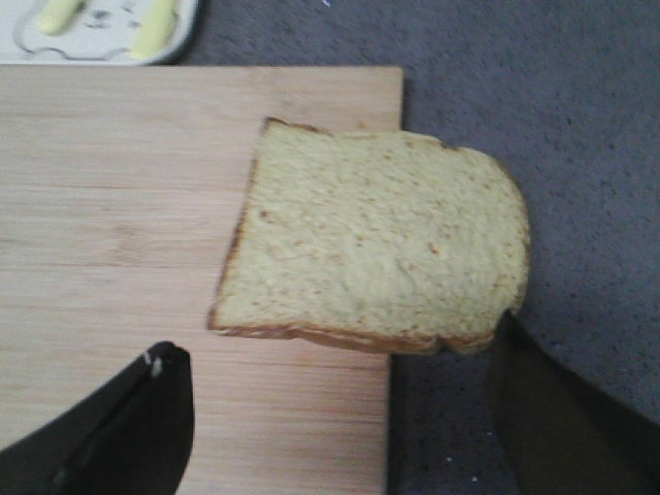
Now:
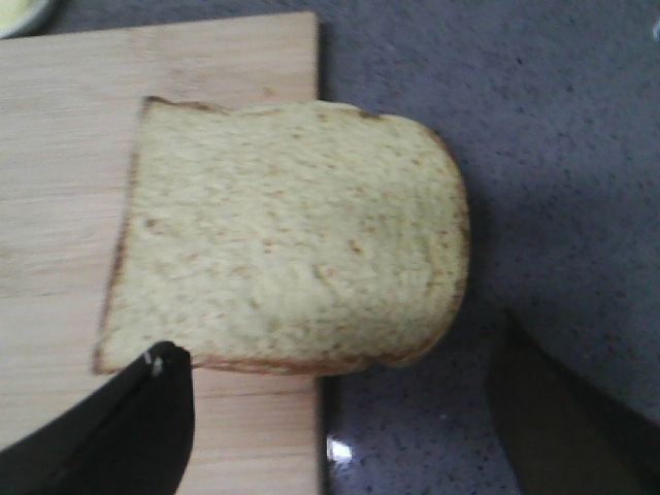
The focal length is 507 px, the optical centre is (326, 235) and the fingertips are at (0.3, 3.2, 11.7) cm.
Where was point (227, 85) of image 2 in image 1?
[327, 116]
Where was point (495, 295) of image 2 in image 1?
[545, 310]
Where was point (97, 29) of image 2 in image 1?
[222, 65]
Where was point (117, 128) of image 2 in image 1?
[234, 142]
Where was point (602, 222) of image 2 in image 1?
[639, 257]
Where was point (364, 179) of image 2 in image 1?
[443, 196]
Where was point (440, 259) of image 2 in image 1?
[505, 265]
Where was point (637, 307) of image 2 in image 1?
out of view
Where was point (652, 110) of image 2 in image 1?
out of view
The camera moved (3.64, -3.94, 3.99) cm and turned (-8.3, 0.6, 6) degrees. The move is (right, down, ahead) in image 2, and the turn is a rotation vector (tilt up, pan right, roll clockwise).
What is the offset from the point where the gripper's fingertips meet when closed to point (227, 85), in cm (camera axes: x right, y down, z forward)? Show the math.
In image 1: (327, 116)
Lens distortion: small
With the camera's turn undone = (327, 116) rotated by (8.3, -0.6, -6) degrees = (305, 36)
Parallax in x = 305 − 227 = 78 px
Pixels from centre = 305 − 326 = -21 px
Depth = (focal length × move right − pixels from centre × move ahead) ÷ parallax = (507 × 3.64 − (-21) × 3.99) ÷ 78 = (1845.48 − (-83.79)) ÷ 78 = 1929.27 ÷ 78 = 24.7 cm
Right of the camera = (x − centre x) × depth ÷ focal length = (227 − 326) × 24.7 ÷ 507 = -4.8 cm
Down from the camera = (y − centre y) × depth ÷ focal length = (85 − 235) × 24.7 ÷ 507 = -7.3 cm
Offset = (right, down, depth) − fingertips = (-4.8, -7.3, 24.7) − (0.3, 3.2, 11.7) = (-5.1, -10.5, 13.0) cm
Between the fingers? no
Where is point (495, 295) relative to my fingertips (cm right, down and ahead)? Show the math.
In image 1: (545, 310)
Lens distortion: small
With the camera's turn undone = (545, 310) rotated by (8.3, -0.6, -6) degrees = (540, 213)
Parallax in y = 213 − 295 = -82 px
Pixels from centre = 213 − 235 = -22 px
Depth = (focal length × move down − pixels from centre × move ahead) ÷ parallax = (507 × (-3.94) − (-22) × 3.99) ÷ (-82) = (-1997.58 − (-87.78)) ÷ (-82) = -1909.8 ÷ (-82) = 23.3 cm
Right of the camera = (x − centre x) × depth ÷ focal length = (495 − 326) × 23.3 ÷ 507 = 7.8 cm
Down from the camera = (y − centre y) × depth ÷ focal length = (295 − 235) × 23.3 ÷ 507 = 2.8 cm
Offset = (right, down, depth) − fingertips = (7.8, 2.8, 23.3) − (0.3, 3.2, 11.7) = (7.5, -0.4, 11.6) cm
Between the fingers? no
